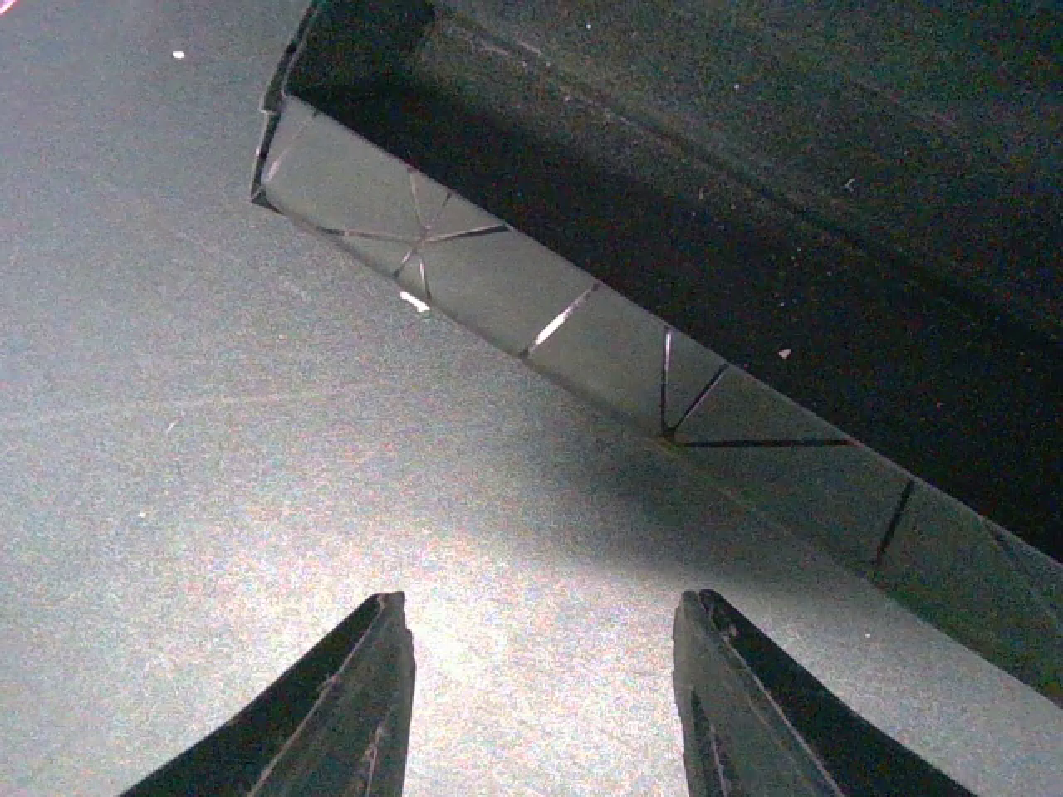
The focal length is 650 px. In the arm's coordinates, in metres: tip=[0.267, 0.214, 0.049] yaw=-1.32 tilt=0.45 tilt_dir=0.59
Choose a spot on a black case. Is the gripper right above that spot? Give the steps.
Black case: pixel (798, 218)
Going straight down, the gripper lands at: (573, 555)
Error right in the image ≈ 0.044 m
Error up in the image ≈ 0.066 m
Image right, in the arm's axes = (cos(yaw), sin(yaw)) = (cos(-1.32), sin(-1.32)) = (0.248, -0.969)
Image up, in the arm's axes = (-sin(yaw), cos(yaw)) = (0.969, 0.248)
Move = error right * image right + error up * image up = 0.044 * (0.248, -0.969) + 0.066 * (0.969, 0.248) = (0.075, -0.026) m
New position = tip + move = (0.267, 0.214) + (0.075, -0.026) = (0.342, 0.188) m
Distance to move = sqrt(0.075^2 + (-0.026)^2) = 0.079 m
Lined up (within 0.02 m)? 0.079 >= 0.02, so no
